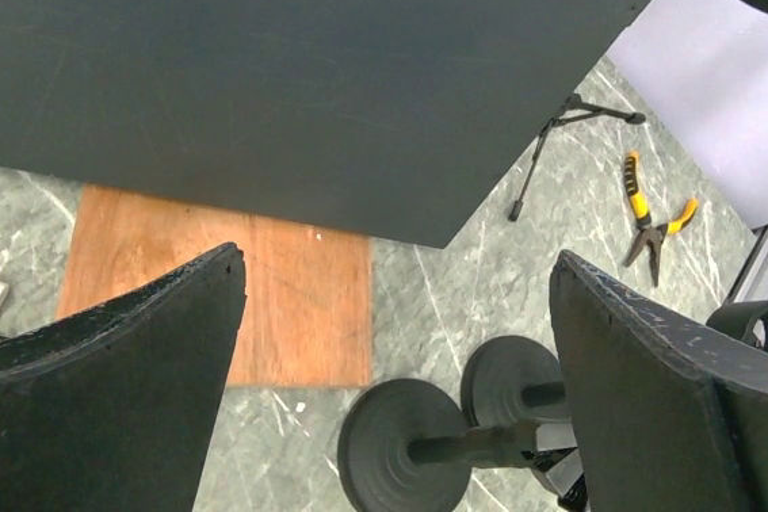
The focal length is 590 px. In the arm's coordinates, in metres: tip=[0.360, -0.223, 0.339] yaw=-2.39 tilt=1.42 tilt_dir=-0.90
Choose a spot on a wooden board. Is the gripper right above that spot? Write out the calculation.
Wooden board: pixel (302, 302)
Spot straight below the gripper: (214, 419)
Error right in the picture ≈ 0.049 m
Error up in the picture ≈ 0.087 m
Picture right, in the arm's axes = (cos(yaw), sin(yaw)) = (cos(-2.39), sin(-2.39)) = (-0.731, -0.683)
Picture up, in the arm's axes = (-sin(yaw), cos(yaw)) = (0.683, -0.731)
Move = error right × picture right + error up × picture up = 0.049 × (-0.731, -0.683) + 0.087 × (0.683, -0.731) = (0.024, -0.097) m
Goal = tip + move = (0.360, -0.223) + (0.024, -0.097) = (0.384, -0.320) m
Distance to move = √(0.024² + (-0.097)²) = 0.100 m
Lined up (within 0.02 m)? 0.100 ≥ 0.02, so no
